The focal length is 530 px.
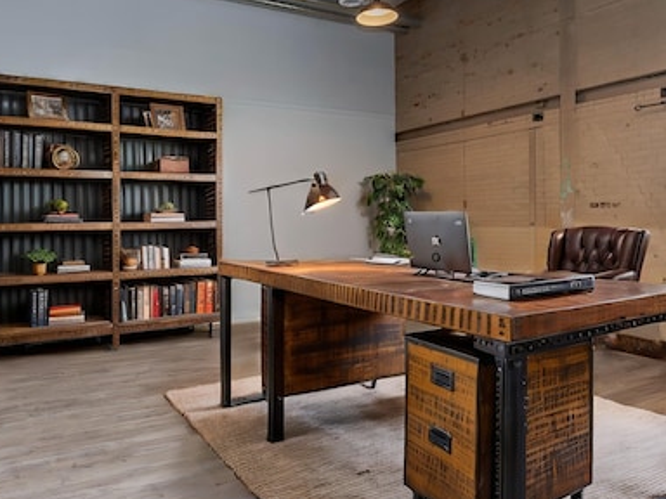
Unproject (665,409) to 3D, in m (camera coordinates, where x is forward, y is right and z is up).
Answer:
(3.30, 1.87, -0.91)

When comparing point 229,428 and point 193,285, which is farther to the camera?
point 193,285

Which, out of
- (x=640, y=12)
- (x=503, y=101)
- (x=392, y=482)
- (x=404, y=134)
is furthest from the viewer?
(x=404, y=134)

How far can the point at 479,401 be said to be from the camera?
1.63 metres

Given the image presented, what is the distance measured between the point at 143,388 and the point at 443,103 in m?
4.49

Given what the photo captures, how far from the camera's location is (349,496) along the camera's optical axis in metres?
2.17

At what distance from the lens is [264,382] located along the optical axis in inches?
128

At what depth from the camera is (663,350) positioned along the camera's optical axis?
4506 millimetres

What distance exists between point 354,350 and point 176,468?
1.15m

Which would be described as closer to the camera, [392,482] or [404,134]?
[392,482]

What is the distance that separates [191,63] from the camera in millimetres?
5326

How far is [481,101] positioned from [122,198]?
380 centimetres

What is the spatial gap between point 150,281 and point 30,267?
1.06 meters

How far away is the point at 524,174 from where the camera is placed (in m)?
5.41

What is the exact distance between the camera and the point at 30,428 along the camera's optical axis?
272 centimetres

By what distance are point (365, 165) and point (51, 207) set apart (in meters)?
3.63

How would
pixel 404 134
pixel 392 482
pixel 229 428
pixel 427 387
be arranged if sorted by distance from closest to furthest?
pixel 427 387
pixel 392 482
pixel 229 428
pixel 404 134

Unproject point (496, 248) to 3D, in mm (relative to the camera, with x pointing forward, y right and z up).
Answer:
(5718, 1659, 18)

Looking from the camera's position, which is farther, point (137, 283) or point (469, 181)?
point (469, 181)

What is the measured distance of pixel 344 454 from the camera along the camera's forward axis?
2538 mm

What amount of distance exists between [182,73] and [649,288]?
15.1ft

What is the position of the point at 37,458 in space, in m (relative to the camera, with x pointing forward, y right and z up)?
(2.40, -1.38, -0.97)

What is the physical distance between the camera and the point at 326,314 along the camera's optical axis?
295 cm
